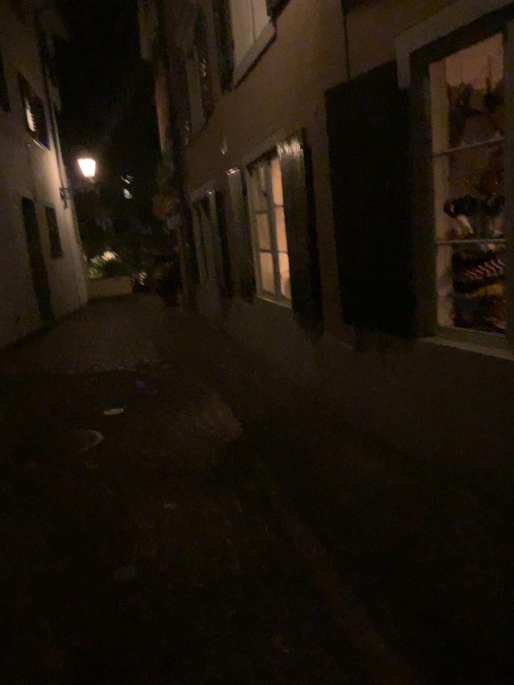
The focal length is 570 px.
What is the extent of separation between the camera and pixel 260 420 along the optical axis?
474cm

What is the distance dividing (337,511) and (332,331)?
62.3 inches

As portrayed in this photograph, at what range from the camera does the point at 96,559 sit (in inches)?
114

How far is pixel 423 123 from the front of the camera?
10.2 feet

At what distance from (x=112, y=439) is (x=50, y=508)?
118 centimetres

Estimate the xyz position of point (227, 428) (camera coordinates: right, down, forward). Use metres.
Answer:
(-0.23, 0.76, 4.63)

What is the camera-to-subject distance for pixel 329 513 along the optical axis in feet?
9.98

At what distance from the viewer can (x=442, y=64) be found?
326cm

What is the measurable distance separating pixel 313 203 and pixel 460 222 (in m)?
1.43

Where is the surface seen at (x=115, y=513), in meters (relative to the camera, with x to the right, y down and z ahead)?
(-0.83, 1.05, 3.35)

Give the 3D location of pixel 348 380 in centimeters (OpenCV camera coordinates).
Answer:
(68, 33, 422)

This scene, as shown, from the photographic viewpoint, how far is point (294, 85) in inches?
173

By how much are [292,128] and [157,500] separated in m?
2.98

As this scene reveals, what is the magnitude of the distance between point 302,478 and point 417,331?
1.13 meters

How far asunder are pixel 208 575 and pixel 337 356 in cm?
213

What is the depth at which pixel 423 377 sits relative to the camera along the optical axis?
332 centimetres

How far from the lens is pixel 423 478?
325 centimetres

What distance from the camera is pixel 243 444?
423 cm
